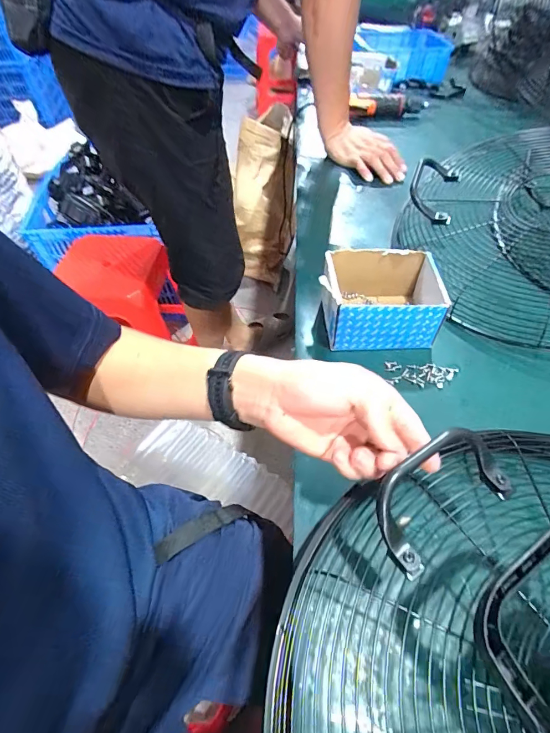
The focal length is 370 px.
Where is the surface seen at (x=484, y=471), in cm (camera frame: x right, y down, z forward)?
(16.6, 8.4, 27.5)

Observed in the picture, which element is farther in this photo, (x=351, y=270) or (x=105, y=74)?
(x=105, y=74)

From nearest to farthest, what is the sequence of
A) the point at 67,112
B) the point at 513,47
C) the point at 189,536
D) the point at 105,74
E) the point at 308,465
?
1. the point at 308,465
2. the point at 189,536
3. the point at 105,74
4. the point at 513,47
5. the point at 67,112

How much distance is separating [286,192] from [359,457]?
1449 mm

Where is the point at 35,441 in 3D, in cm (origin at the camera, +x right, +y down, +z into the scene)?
(-14.3, 4.7, 23.4)

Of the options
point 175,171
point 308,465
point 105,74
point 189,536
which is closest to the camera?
point 308,465

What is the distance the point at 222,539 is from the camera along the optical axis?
0.461 m

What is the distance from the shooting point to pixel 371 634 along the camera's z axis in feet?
0.905

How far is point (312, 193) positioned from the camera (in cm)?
70.1

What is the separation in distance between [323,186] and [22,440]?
0.649 meters

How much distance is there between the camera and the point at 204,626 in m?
0.403

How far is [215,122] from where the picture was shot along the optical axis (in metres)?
0.710

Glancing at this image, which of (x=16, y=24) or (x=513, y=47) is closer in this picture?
(x=16, y=24)

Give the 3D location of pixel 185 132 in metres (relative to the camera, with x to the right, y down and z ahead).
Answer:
(-0.146, -0.390, 0.698)

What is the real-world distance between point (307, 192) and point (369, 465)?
1.927 feet

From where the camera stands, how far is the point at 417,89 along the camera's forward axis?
987 millimetres

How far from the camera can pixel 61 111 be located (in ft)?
7.537

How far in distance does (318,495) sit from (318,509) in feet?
0.043

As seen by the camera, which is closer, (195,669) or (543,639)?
(543,639)

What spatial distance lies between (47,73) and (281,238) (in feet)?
5.470

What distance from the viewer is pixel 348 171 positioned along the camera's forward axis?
0.747m

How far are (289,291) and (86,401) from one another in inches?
55.55

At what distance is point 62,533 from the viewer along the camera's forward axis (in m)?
0.278
